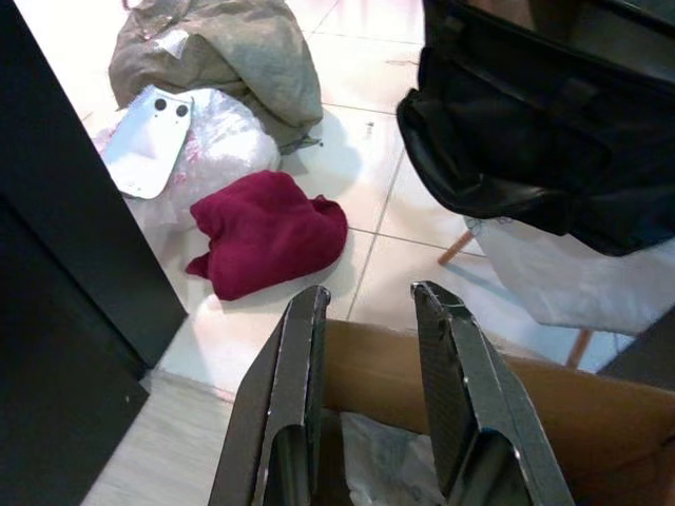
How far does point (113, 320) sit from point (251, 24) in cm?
80.9

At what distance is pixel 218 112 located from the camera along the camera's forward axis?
970mm

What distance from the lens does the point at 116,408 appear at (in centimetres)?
73.3

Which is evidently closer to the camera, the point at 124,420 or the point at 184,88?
the point at 124,420

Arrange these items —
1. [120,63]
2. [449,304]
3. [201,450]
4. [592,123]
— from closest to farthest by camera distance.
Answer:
[449,304] → [592,123] → [201,450] → [120,63]

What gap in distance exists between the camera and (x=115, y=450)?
2.469 ft

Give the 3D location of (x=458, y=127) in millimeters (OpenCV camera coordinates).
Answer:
(163, -172, 609)

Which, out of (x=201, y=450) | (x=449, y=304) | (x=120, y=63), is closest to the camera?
(x=449, y=304)

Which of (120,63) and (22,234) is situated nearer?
(22,234)

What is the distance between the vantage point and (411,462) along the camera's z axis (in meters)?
0.594

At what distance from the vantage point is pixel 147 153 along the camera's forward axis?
0.935 m

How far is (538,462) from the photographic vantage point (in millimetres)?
62

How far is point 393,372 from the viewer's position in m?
0.483

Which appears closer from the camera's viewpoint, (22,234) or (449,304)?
(449,304)

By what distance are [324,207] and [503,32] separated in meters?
0.636

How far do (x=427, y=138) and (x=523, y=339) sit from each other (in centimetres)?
50.2

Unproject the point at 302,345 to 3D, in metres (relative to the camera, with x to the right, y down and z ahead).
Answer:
(-0.008, 0.018, 0.080)

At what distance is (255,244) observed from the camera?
90.9 cm

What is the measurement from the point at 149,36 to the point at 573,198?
1.145m

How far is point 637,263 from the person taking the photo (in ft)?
1.866

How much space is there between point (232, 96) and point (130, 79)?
0.250 metres

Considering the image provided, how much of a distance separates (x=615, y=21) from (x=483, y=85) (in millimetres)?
156

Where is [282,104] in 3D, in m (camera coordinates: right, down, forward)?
(-0.155, -0.369, 1.103)
